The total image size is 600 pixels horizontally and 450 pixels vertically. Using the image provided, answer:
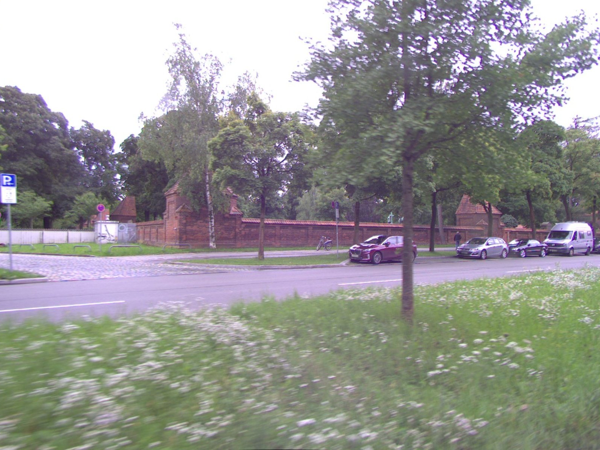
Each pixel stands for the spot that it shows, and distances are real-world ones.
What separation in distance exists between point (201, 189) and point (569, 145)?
3659 centimetres

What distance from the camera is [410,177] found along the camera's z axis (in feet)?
19.7

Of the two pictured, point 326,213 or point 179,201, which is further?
point 326,213

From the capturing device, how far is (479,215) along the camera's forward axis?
4538 centimetres

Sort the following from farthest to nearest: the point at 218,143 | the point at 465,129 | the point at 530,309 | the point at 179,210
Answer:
the point at 179,210 → the point at 218,143 → the point at 530,309 → the point at 465,129

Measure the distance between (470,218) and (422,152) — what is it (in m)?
44.6

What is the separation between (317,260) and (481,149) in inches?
580

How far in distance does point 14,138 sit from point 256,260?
45953mm

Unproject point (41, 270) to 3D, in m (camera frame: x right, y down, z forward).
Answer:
(-10.27, 1.74, 14.24)

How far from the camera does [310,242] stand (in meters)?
31.1

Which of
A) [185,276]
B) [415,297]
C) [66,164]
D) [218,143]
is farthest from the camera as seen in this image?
[66,164]

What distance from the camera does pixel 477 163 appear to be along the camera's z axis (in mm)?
5452

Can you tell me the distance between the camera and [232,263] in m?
17.0

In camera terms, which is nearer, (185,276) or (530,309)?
(530,309)

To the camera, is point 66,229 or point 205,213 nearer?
point 205,213

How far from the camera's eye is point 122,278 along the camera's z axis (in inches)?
495

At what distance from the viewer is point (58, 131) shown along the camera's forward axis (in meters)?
49.8

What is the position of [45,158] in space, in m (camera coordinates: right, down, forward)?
(-39.02, -9.83, 55.03)

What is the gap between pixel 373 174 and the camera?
4.26 metres

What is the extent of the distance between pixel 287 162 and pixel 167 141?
389 inches

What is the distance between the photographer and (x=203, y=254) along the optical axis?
2130 cm

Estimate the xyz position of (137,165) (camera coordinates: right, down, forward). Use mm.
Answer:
(-22371, -7835, 49910)

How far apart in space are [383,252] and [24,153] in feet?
166
